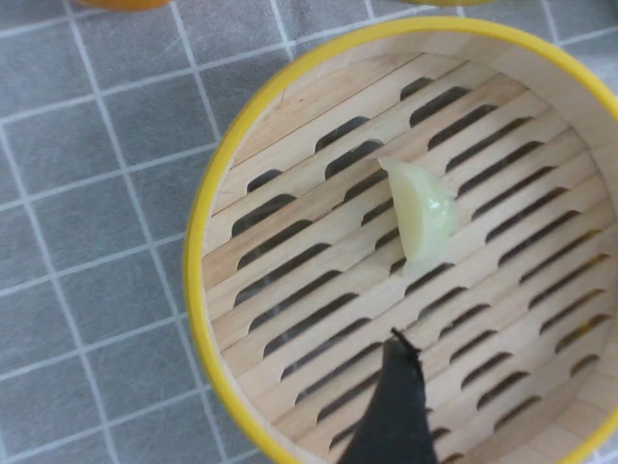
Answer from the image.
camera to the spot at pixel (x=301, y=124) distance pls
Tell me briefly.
Roughly 274 mm from the viewpoint.
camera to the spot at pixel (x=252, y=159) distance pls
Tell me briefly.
Roughly 266 mm from the viewpoint.
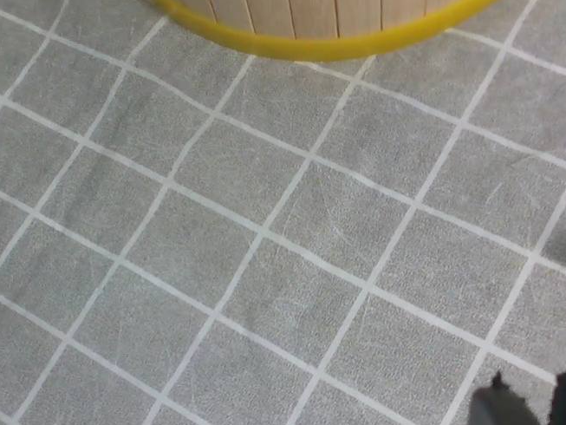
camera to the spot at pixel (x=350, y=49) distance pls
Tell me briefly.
Roughly 347 mm from the viewpoint.
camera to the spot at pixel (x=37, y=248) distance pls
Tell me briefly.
Roughly 339 mm from the viewpoint.
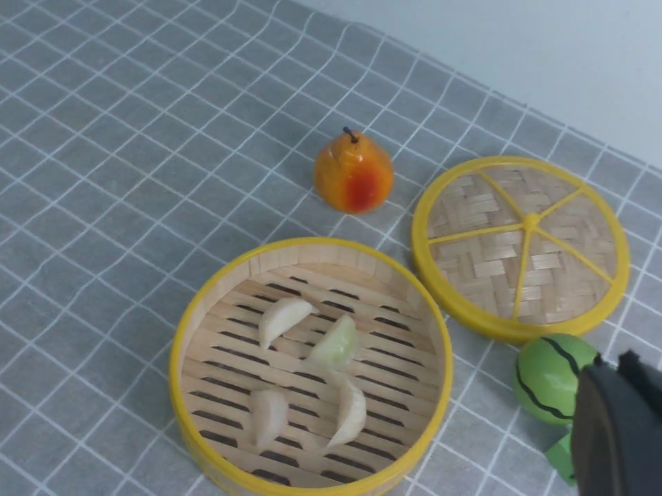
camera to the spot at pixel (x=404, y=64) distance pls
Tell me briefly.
Roughly 758 mm from the viewpoint.
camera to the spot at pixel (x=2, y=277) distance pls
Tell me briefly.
Roughly 587 mm from the viewpoint.
